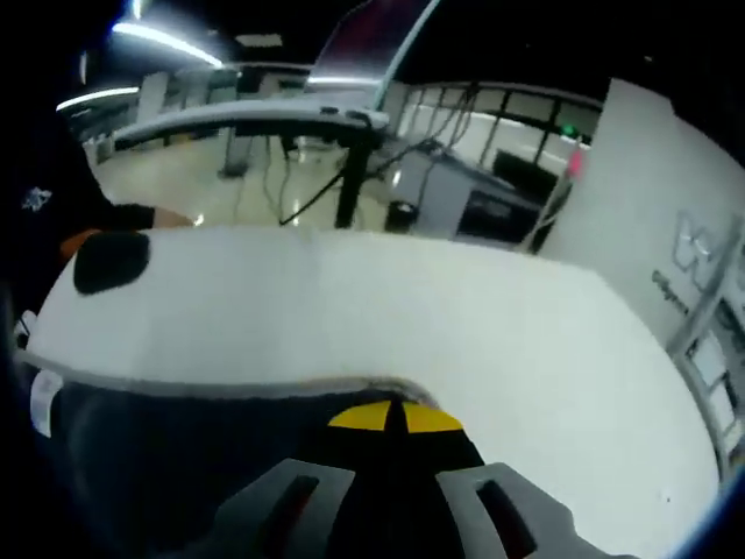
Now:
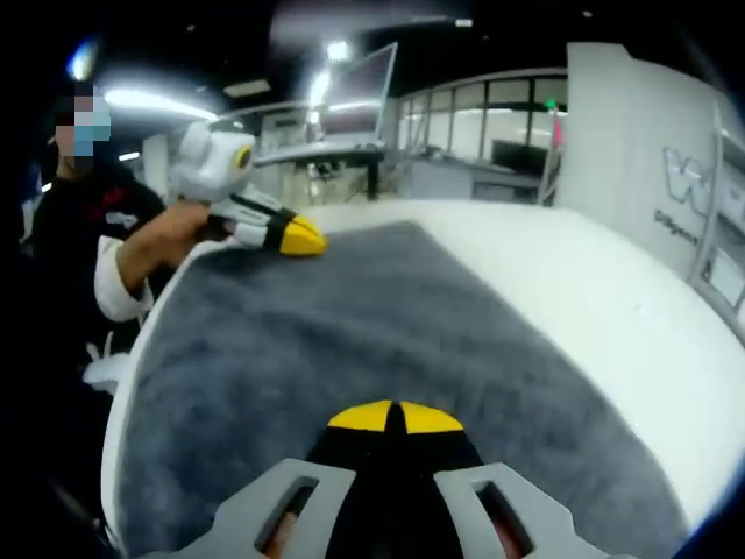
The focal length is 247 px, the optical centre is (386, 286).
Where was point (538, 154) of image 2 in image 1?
[544, 176]
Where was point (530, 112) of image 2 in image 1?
[546, 132]
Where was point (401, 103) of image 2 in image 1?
[411, 90]
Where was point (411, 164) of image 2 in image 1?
[407, 153]
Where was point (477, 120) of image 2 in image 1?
[487, 126]
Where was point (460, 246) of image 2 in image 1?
[505, 451]
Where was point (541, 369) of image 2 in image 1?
out of view
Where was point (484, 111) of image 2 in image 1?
[497, 119]
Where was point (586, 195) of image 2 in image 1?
[585, 233]
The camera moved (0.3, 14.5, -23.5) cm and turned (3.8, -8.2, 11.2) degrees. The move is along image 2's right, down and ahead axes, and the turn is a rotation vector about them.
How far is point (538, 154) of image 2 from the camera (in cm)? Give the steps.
Match in image 1: (544, 176)
Lens distortion: too large to triangulate
Depth by eye: about 226.3 cm
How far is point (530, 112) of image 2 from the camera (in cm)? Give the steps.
Match in image 1: (546, 132)
Lens distortion: too large to triangulate
Depth by eye: about 238.9 cm
